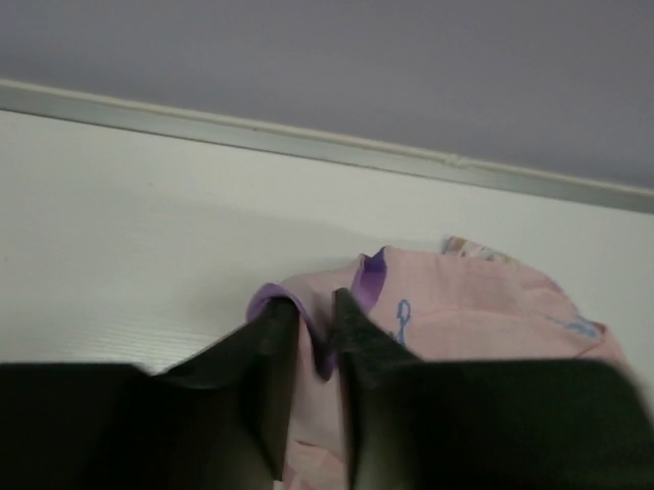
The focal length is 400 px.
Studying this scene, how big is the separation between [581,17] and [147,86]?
34.7 cm

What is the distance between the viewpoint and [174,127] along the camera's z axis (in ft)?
1.261

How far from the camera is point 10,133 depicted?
35.1 cm

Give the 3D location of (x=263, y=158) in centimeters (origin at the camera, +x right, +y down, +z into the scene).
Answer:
(-6.5, -9.0, 39.1)

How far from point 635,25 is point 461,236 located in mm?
209

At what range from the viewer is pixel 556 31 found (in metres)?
0.275

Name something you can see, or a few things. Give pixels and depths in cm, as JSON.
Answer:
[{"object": "cloth", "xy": [481, 307], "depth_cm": 36.0}]

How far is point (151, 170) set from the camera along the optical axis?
36.4cm

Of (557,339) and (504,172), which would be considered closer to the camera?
(557,339)

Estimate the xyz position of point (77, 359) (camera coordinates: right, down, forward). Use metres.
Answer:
(-0.196, 0.085, 0.307)

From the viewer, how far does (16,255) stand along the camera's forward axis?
0.321 meters

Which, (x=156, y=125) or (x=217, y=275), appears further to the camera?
(x=156, y=125)

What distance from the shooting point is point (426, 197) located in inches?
16.33

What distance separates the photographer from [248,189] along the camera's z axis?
377 mm

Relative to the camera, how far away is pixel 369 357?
0.082 m

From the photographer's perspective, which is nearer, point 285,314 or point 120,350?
point 285,314

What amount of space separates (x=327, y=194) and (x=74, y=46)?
0.798ft

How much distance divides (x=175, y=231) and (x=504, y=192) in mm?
342
